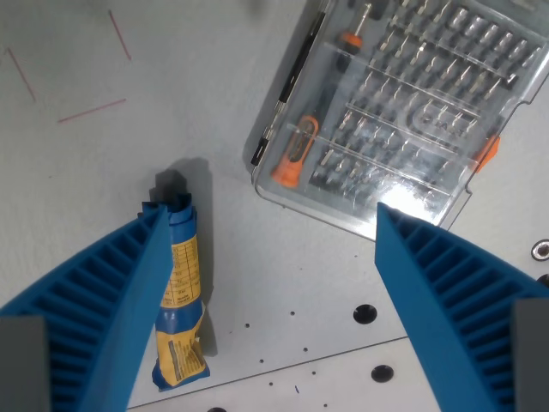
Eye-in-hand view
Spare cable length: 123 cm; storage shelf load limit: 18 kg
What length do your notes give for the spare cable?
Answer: The spare cable is listed as 123 cm long.
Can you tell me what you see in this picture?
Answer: I see a pale grey surface with a clear case of driver bits at the upper right, a blue and yellow package at the lower left, and my blue gripper fingers at either side.
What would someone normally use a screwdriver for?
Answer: It's normally used for turning screws to tighten or loosen them.
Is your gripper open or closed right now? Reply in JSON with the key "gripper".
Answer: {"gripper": "open"}
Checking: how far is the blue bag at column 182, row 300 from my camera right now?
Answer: Around 346 mm.
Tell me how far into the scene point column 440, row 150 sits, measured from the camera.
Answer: Around 322 mm.
